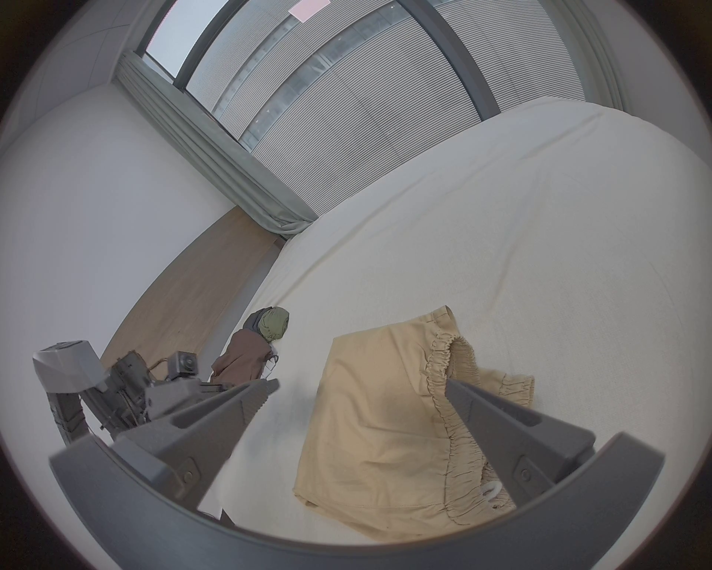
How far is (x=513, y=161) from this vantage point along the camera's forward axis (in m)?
0.346

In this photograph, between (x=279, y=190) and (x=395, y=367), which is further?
(x=279, y=190)

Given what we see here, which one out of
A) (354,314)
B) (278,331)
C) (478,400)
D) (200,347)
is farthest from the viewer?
(200,347)

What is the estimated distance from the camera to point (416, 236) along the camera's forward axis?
0.410m

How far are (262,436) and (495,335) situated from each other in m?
0.448

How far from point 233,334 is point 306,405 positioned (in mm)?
452

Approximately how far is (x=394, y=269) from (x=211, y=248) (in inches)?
43.70

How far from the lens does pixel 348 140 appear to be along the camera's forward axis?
1000 millimetres

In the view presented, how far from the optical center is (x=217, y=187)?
3.553 feet

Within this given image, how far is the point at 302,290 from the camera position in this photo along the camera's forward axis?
24.50 inches

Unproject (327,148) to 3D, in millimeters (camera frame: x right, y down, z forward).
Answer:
(-176, -854, 1045)

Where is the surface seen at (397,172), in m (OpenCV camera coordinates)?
(0.210, -0.560, 0.861)

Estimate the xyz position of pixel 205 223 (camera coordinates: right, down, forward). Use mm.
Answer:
(-965, -398, 1019)

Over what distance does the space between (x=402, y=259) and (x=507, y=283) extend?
21.1 centimetres

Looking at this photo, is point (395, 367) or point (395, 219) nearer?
point (395, 367)

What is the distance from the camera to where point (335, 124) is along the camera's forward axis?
942 mm

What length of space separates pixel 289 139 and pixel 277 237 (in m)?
0.696

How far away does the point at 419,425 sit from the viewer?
16.3 centimetres

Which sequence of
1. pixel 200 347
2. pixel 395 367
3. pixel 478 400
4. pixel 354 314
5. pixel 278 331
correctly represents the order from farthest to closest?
pixel 200 347, pixel 278 331, pixel 354 314, pixel 395 367, pixel 478 400

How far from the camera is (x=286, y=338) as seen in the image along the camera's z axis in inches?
19.67

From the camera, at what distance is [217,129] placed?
2.766ft

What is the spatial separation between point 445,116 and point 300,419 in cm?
145.4

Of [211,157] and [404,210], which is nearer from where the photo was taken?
[404,210]
